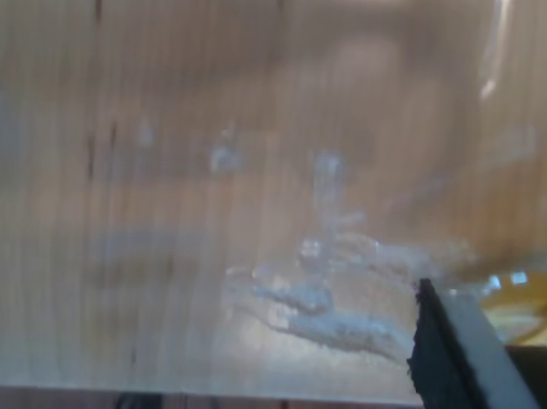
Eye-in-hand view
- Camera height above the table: 176 millimeters.
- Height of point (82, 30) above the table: 0 millimeters.
